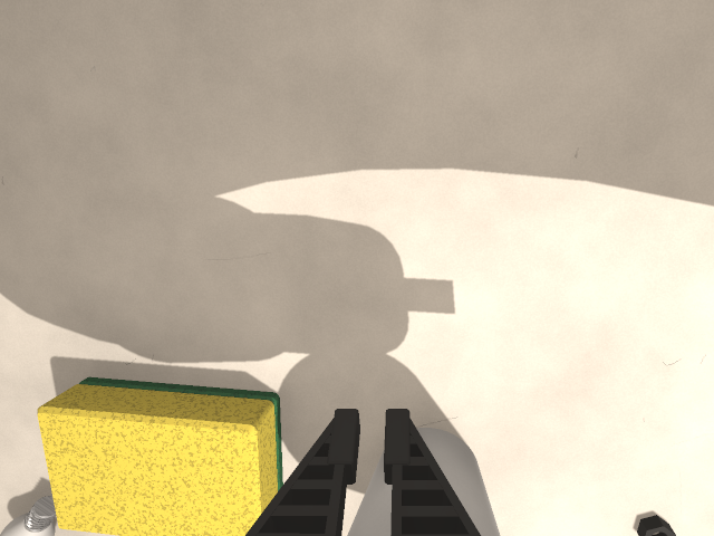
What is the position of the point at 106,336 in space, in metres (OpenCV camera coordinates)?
(-0.118, 0.033, 0.221)

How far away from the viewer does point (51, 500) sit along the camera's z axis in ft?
0.79

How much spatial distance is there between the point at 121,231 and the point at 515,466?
0.684 ft

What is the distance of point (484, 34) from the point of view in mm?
157

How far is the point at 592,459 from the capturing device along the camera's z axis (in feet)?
0.62

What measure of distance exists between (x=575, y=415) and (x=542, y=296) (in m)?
0.06

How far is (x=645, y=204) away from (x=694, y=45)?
0.188ft

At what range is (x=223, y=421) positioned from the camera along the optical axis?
18.8cm

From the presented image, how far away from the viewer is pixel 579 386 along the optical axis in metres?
0.18

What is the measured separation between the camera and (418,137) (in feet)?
0.56

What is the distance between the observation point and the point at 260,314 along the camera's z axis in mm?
203

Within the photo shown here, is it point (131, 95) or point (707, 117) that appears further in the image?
point (131, 95)

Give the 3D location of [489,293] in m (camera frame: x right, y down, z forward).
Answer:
(0.056, 0.011, 0.180)

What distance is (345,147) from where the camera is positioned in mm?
177

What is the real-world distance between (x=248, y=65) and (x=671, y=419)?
0.23 m
